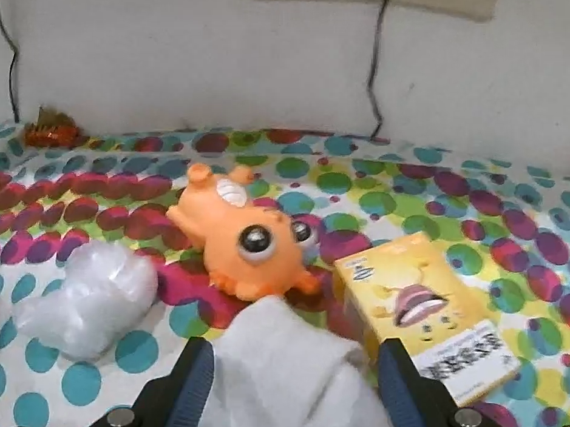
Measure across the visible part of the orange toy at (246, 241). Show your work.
Actual size ≈ 7.6 cm
Opposite edges: (187, 185), (296, 288)
Apparent size = sqrt((296 - 187)^2 + (288 - 185)^2) = 150 px
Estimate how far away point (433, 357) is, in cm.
13.7
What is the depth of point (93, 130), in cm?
32.7
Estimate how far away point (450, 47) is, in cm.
22.4
